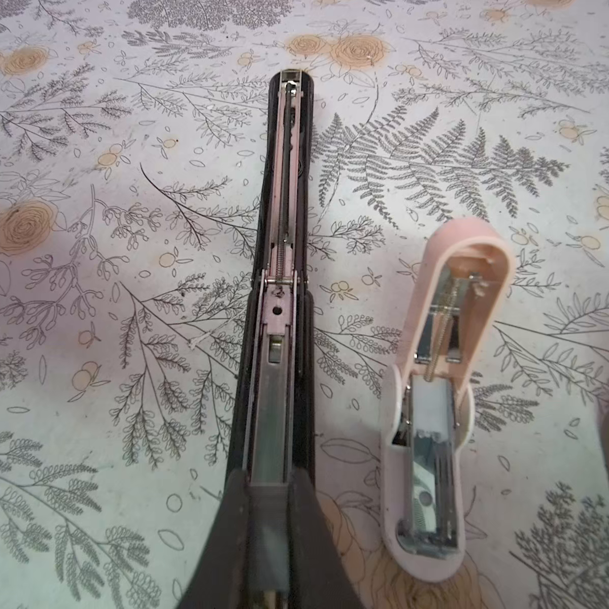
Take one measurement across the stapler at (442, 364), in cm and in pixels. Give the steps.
Actual size ≈ 11.2 cm
Endpoints: (406, 570), (468, 218)
Size in the image = √((468 − 406)² + (570 − 218)²) = 357 px
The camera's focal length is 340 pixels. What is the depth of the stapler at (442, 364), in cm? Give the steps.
Depth = focal length × actual size / size in the image = 340 × 11.2 / 357 = 10.7 cm
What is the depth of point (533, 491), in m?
0.129
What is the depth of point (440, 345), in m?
0.120
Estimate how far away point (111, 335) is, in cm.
17.1
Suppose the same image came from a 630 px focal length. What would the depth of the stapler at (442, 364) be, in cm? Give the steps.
Depth = focal length × actual size / size in the image = 630 × 11.2 / 357 = 19.8 cm
